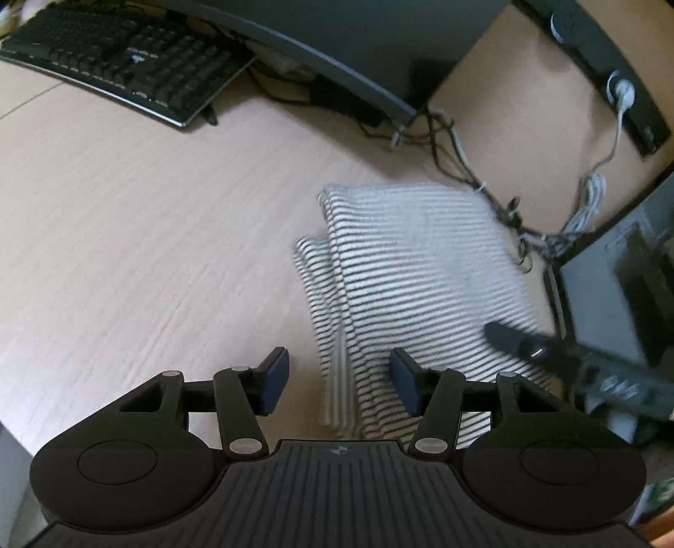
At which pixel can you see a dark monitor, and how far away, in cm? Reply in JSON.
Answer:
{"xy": [337, 38], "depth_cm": 22.6}

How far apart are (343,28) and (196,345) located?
0.933 ft

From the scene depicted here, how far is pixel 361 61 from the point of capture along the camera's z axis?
9.30 inches

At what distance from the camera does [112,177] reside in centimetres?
19.4

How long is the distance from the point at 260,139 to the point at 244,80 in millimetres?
135

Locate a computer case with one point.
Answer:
(623, 287)

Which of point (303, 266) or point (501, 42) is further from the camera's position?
point (501, 42)

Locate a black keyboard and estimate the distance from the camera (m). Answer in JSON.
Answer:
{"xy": [122, 63], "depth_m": 0.222}

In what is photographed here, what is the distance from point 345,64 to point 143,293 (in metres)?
0.253

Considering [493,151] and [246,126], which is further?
[493,151]

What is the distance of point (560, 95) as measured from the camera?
33.2cm

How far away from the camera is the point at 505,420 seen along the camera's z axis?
6.5 centimetres

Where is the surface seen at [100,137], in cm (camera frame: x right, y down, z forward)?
(-21.1, -12.9, 20.4)

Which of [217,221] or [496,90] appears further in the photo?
[496,90]

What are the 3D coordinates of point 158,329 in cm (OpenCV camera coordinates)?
(-10.4, 2.8, 16.4)

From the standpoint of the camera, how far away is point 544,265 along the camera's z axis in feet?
1.585

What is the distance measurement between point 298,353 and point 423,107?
0.764 feet

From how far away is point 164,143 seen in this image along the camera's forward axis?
23.5 centimetres

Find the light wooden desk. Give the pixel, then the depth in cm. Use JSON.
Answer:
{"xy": [126, 235], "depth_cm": 18.1}

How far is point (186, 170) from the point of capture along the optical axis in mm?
232

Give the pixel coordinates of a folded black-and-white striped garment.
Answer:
(416, 269)

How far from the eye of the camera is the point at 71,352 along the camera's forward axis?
5.09 inches
